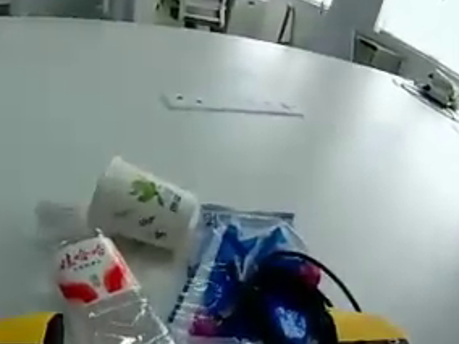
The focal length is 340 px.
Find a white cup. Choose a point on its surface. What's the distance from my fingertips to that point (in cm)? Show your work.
Where the fingertips would meet: pixel (184, 298), depth ≈ 12.4 cm
White cup: pixel (136, 205), depth ≈ 26.9 cm
Ahead = object depth − fingertip depth = 26.9 − 12.4 = 14.5 cm
Right of the fingertips ≈ -4.1 cm
Down from the fingertips ≈ -1.9 cm
Distance = √(ahead² + right² + down²) = √(14.5² + (-4.1)² + (-1.9)²) = 15.2 cm
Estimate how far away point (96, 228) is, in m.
0.268
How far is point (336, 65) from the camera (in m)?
1.241
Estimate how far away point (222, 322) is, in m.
0.220
